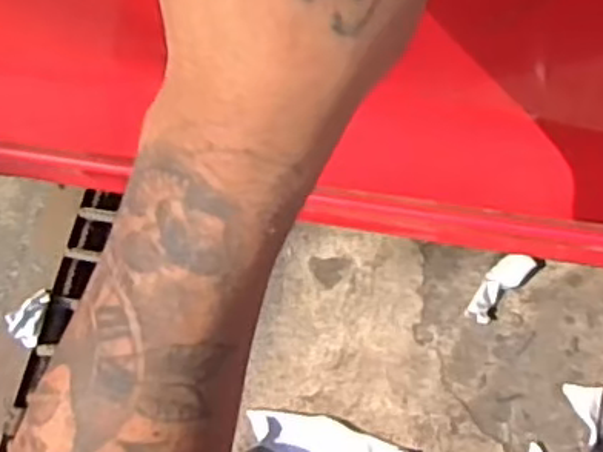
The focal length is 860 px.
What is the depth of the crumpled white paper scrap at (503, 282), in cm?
81.1
